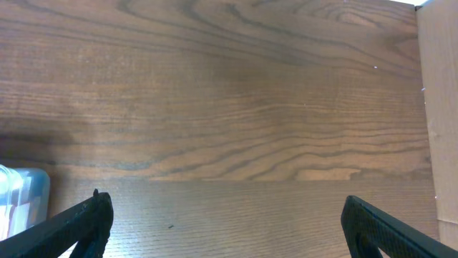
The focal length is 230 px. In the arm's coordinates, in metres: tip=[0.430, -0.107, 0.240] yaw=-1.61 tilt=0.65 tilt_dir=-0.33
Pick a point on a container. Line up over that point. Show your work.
Container: pixel (24, 182)
Spot straight below the gripper: (190, 183)
Error right in the picture ≈ -0.177 m
Error up in the picture ≈ 0.005 m
Picture right, in the arm's axes = (cos(yaw), sin(yaw)) = (cos(-1.61), sin(-1.61)) = (-0.039, -0.999)
Picture up, in the arm's axes = (-sin(yaw), cos(yaw)) = (0.999, -0.039)
Move = error right × picture right + error up × picture up = -0.177 × (-0.039, -0.999) + 0.005 × (0.999, -0.039) = (0.012, 0.177) m
Target = tip + move = (0.430, -0.107) + (0.012, 0.177) = (0.442, 0.070) m
Distance to move = √(0.012² + 0.177²) = 0.177 m
Lined up to begin with (within 0.02 m)? 0.177 ≥ 0.02, so no
